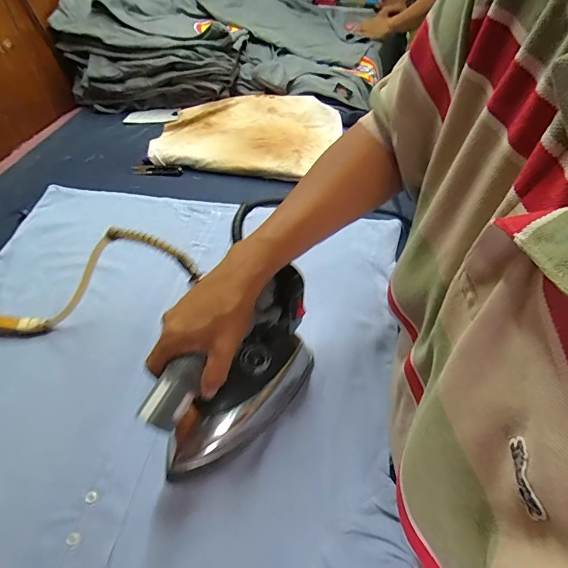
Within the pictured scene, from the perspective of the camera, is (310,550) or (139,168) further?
(139,168)

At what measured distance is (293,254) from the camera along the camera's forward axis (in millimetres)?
353

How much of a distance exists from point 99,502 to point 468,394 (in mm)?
341

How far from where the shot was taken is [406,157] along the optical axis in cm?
32.3

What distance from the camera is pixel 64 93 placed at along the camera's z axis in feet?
3.00

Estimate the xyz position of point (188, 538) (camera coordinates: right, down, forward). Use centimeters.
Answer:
(-8.3, 22.1, 34.1)

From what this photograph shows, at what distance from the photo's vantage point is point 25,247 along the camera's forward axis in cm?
59.6

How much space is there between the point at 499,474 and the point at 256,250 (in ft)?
0.73

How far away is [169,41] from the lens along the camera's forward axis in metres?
0.85

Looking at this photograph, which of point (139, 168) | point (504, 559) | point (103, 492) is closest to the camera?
point (504, 559)

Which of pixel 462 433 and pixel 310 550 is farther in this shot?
pixel 310 550

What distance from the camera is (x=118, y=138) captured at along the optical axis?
32.92 inches

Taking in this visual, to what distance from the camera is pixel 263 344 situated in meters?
0.39

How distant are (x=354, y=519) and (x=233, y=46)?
2.945ft

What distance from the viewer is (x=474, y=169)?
0.23m

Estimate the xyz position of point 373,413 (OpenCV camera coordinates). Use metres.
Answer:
(0.094, 0.137, 0.414)

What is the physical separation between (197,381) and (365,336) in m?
0.23

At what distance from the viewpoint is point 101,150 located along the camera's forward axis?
2.631ft

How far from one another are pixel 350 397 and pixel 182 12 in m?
1.07

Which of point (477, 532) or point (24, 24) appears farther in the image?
point (24, 24)

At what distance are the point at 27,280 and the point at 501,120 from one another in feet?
1.98

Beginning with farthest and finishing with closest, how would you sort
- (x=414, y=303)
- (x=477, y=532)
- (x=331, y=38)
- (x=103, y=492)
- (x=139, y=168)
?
1. (x=331, y=38)
2. (x=139, y=168)
3. (x=103, y=492)
4. (x=414, y=303)
5. (x=477, y=532)

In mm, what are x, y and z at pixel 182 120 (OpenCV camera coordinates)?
(-217, -350, 839)
